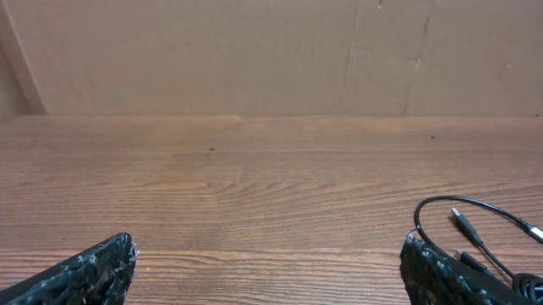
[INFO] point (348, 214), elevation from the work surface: 0.0 centimeters
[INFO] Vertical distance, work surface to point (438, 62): 11.4 centimeters
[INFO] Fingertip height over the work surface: 16.7 centimeters
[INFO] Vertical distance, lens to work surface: 24.5 centimeters
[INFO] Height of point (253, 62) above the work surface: 11.3 centimeters
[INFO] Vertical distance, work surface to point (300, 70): 9.6 centimeters
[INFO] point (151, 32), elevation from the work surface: 17.2 centimeters
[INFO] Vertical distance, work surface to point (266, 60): 11.7 centimeters
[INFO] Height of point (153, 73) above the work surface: 9.3 centimeters
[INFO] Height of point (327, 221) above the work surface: 0.0 centimeters
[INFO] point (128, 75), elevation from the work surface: 8.9 centimeters
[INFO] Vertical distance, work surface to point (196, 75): 8.8 centimeters
